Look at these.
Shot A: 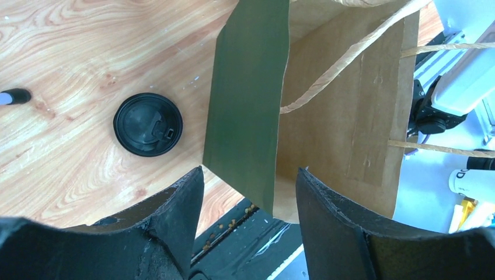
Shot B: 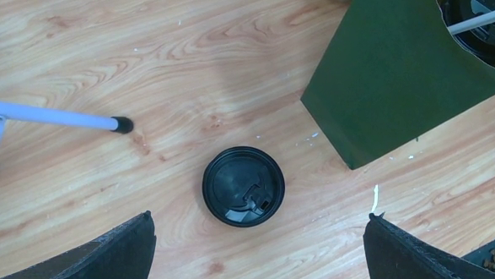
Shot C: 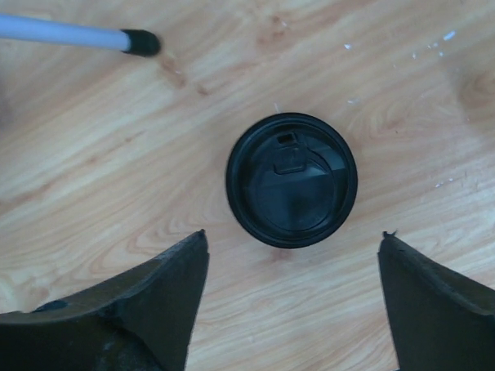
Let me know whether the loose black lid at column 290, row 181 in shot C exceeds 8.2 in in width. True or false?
False
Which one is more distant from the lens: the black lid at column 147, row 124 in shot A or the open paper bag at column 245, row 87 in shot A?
The black lid
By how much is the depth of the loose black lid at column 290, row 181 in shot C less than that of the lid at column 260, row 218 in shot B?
6 in
